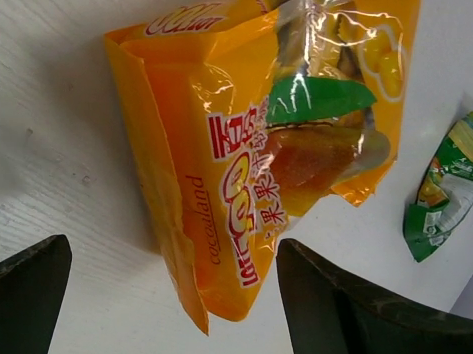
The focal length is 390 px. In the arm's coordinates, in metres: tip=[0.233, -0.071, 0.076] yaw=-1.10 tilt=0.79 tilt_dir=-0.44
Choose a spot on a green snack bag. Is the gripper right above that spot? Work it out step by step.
Green snack bag: at (467, 157)
Spot straight below the gripper: (99, 196)
Gap right in the picture ~ 0.392 m
Gap up in the picture ~ -0.052 m (measured parallel to the ground, though from here the point appears above the landing spot)
Picture right, in the arm's axes = (cos(yaw), sin(yaw)) = (cos(-1.10), sin(-1.10)) = (0.454, -0.891)
Picture up, in the arm's axes = (-sin(yaw), cos(yaw)) = (0.891, 0.454)
Move = gap right * picture right + gap up * picture up = 0.392 * (0.454, -0.891) + (-0.052) * (0.891, 0.454) = (0.132, -0.373) m
Target = tip + move = (0.233, -0.071) + (0.132, -0.373) = (0.365, -0.444) m
Distance to move = sqrt(0.132**2 + (-0.373)**2) = 0.396 m
Lined up (within 0.02 m)? 0.396 >= 0.02, so no
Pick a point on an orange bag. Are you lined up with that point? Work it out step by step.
Orange bag: at (263, 95)
Spot straight below the gripper: (99, 196)
Gap right in the picture ~ 0.037 m
Gap up in the picture ~ 0.053 m
Picture right, in the arm's axes = (cos(yaw), sin(yaw)) = (cos(-1.10), sin(-1.10)) = (0.454, -0.891)
Picture up, in the arm's axes = (-sin(yaw), cos(yaw)) = (0.891, 0.454)
Move = gap right * picture right + gap up * picture up = 0.037 * (0.454, -0.891) + 0.053 * (0.891, 0.454) = (0.064, -0.009) m
Target = tip + move = (0.233, -0.071) + (0.064, -0.009) = (0.297, -0.080) m
Distance to move = sqrt(0.064**2 + (-0.009)**2) = 0.065 m
Lined up (within 0.02 m)? 0.065 >= 0.02, so no
